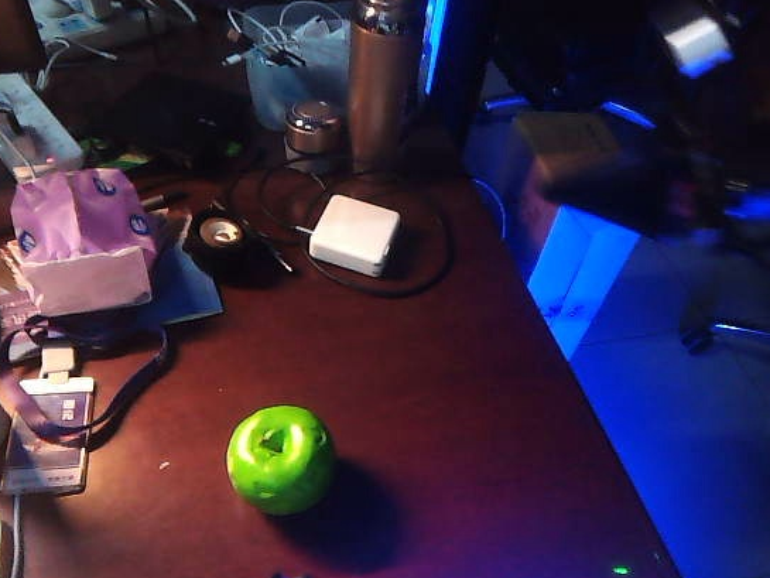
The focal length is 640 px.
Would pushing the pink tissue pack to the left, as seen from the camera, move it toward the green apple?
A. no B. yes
A
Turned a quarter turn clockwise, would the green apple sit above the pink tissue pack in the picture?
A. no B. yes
A
